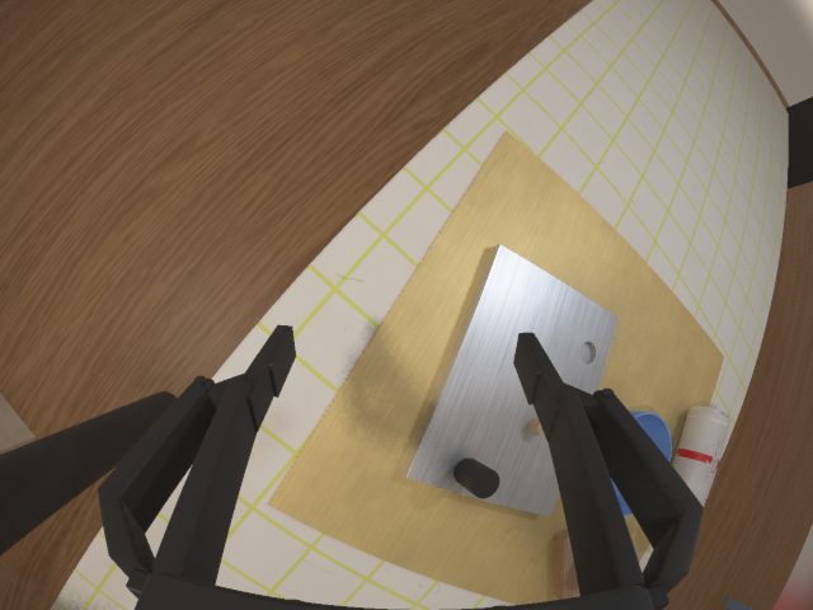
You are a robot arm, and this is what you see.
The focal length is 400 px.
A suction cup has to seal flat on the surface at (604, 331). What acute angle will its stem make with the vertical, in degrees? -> 0
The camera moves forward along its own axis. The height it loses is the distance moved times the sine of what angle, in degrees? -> 73
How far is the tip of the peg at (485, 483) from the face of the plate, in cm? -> 3.0
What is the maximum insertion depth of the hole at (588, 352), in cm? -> 0.5
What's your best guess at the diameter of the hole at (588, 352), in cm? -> 1.9
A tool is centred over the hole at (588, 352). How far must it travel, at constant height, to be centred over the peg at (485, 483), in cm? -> 14.0
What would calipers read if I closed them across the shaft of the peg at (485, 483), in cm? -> 2.1
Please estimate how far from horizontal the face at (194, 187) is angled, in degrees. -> 0
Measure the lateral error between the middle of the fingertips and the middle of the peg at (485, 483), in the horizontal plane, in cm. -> 11.9
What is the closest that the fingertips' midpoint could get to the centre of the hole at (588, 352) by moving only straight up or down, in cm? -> 18.6
